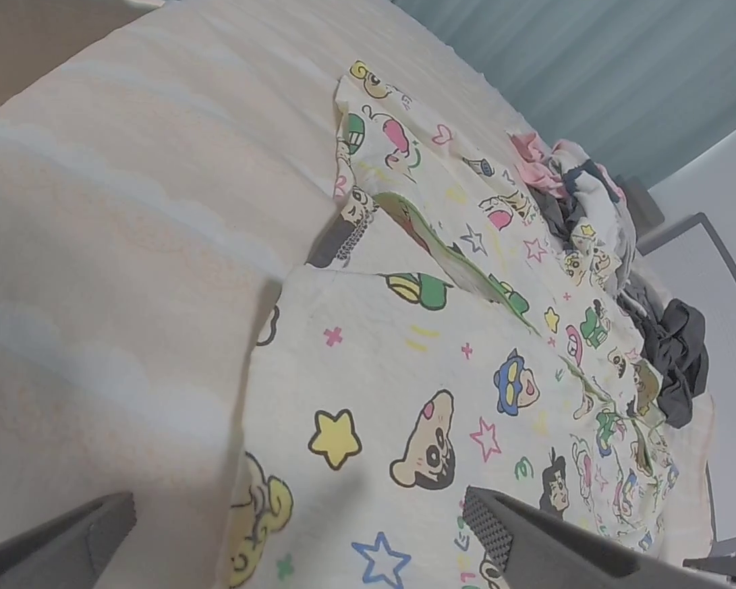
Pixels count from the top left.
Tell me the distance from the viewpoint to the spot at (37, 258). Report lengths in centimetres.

Looks like 8.4 centimetres.

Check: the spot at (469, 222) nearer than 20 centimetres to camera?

no

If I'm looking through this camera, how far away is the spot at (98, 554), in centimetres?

I'd say 5.3 centimetres.

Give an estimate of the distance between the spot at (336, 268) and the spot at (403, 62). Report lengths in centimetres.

Straight line: 50.5 centimetres.

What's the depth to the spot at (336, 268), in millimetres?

It's roughly 160 millimetres from the lens.

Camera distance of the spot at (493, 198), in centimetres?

Looks like 35.9 centimetres.

